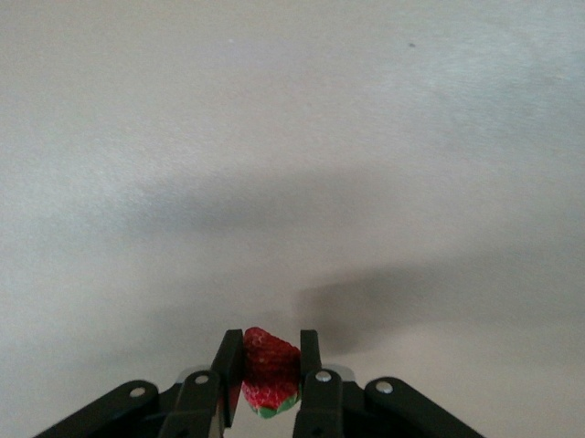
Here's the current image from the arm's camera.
The z-distance from the camera to the spot at pixel [176, 260] is 20 centimeters.
From where the picture was taken, the spot at pixel [239, 151] is about 18 centimeters away.
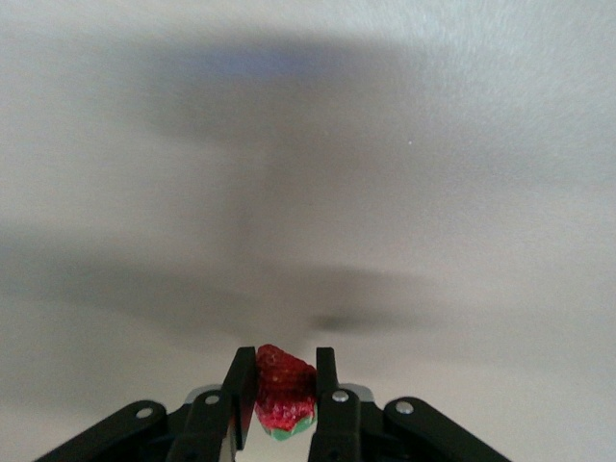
The z-distance from the camera to the spot at pixel [230, 320] is 19 centimeters.
From where the picture was taken, the spot at pixel [288, 433] is about 15 centimeters away.
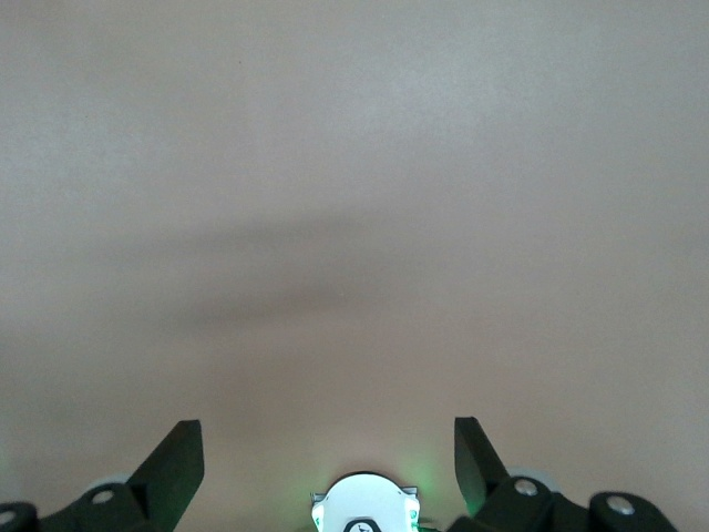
The z-distance from the camera to the spot at pixel [454, 270] is 64 centimeters.
From where the picture was taken, the spot at pixel [686, 327] is about 66 centimeters away.
